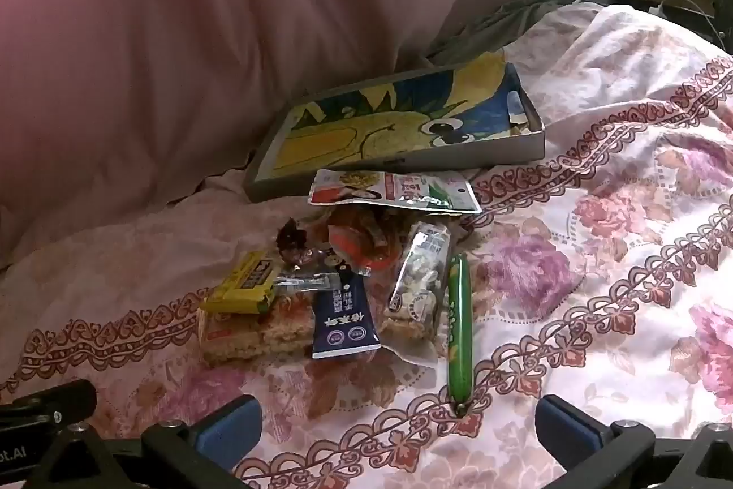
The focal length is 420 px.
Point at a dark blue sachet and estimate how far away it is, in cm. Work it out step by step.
Position in the image: (343, 323)
Edge pixels: (314, 317), (369, 306)
Size in the image = sqrt((369 - 314)**2 + (317 - 306)**2) = 56 px
True size ~ 4.2 cm
Distance from the camera = focal length * true size / size in the image = 420 * 4.2 / 56 = 31.5 cm
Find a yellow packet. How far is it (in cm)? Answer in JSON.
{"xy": [244, 284], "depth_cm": 32.5}
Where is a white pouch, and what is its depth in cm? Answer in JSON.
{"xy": [394, 190], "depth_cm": 39.3}
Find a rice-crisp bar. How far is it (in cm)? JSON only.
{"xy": [258, 337], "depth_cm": 31.1}
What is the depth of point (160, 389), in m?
0.299
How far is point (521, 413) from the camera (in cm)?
25.7
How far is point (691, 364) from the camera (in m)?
0.263
